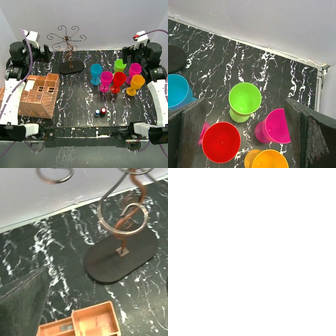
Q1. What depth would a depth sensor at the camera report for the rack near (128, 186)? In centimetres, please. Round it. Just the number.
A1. 66

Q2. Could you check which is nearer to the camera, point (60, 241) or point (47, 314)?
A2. point (47, 314)

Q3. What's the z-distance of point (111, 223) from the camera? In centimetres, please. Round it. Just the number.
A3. 60

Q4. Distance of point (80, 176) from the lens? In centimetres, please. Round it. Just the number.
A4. 59

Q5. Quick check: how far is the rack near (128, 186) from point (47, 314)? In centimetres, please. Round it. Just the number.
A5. 47

